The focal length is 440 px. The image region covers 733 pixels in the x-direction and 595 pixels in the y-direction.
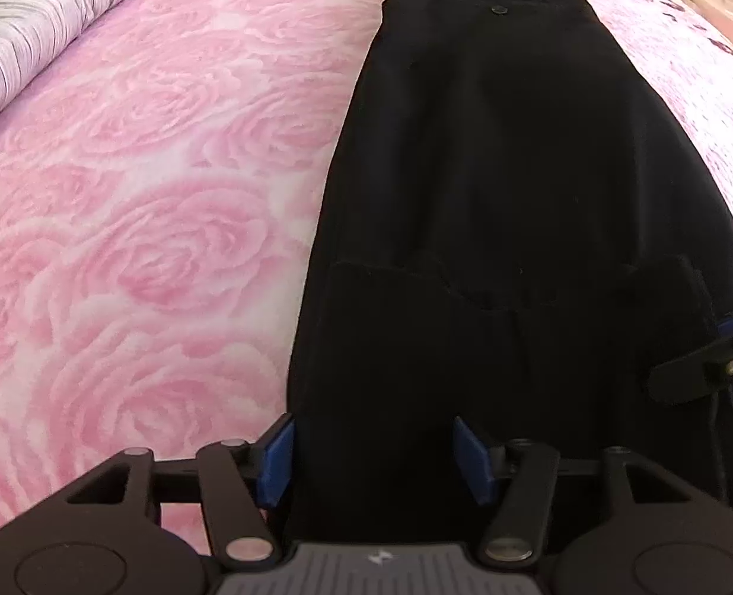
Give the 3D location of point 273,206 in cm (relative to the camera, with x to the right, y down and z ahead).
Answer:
(-5.0, -4.9, 23.4)

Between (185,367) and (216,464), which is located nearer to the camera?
(216,464)

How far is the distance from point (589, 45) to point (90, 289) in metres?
0.378

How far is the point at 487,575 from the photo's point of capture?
4.9 centimetres

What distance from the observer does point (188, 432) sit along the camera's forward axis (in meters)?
0.167

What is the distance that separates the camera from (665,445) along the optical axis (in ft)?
0.451

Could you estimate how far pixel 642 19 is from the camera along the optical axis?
423mm

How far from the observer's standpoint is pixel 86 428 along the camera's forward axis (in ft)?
0.549

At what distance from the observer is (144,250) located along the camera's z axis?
22.2 cm

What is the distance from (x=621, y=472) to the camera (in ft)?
0.231

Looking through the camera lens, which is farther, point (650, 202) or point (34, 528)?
point (650, 202)

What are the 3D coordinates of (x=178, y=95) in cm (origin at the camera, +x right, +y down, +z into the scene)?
(-15.2, -16.5, 31.2)

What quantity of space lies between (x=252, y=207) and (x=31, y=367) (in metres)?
0.150

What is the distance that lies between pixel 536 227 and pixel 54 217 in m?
0.296

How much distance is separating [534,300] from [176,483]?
0.151 meters

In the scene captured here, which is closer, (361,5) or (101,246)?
(101,246)

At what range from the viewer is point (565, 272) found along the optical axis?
7.26 inches

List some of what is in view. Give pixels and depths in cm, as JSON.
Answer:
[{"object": "pink rose blanket", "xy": [121, 234], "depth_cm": 23.1}]
